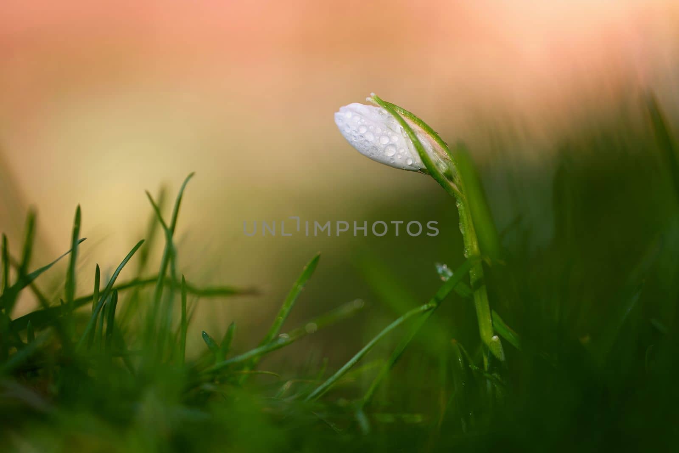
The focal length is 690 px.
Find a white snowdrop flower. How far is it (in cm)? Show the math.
Position in the image: (389, 139)
Opposite edges: (336, 113), (449, 167)
Apparent size = sqrt((449 - 336)**2 + (167 - 113)**2) = 125 px
True size ~ 2.2 cm
Distance = focal length * true size / apparent size = 690 * 2.2 / 125 = 12.1 cm
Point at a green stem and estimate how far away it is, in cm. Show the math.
Position in the image: (466, 218)
Opposite edges: (390, 102), (502, 359)
Apparent size = sqrt((502 - 390)**2 + (359 - 102)**2) = 280 px
True size ~ 4.7 cm
Distance = focal length * true size / apparent size = 690 * 4.7 / 280 = 11.6 cm
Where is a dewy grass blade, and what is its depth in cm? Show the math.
Position in the image: (293, 335)
Opposite edges: (203, 371), (363, 303)
Apparent size = sqrt((363 - 203)**2 + (371 - 303)**2) = 174 px
True size ~ 3.3 cm
Distance = focal length * true size / apparent size = 690 * 3.3 / 174 = 13.1 cm
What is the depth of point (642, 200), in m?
0.16
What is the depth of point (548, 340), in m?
0.11
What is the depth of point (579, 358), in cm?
10.0
